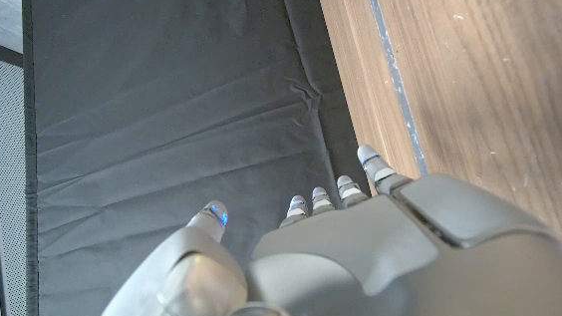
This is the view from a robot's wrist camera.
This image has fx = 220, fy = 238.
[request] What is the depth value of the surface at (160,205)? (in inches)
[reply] Close to 21.2 in.
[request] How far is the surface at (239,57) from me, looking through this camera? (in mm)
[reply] 555 mm or so.
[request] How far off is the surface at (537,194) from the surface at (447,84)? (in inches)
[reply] Approximately 3.4 in.
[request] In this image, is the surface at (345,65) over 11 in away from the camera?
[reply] Yes.
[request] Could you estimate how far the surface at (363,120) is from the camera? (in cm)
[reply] About 40.5 cm from the camera.
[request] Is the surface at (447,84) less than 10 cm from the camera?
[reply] No.
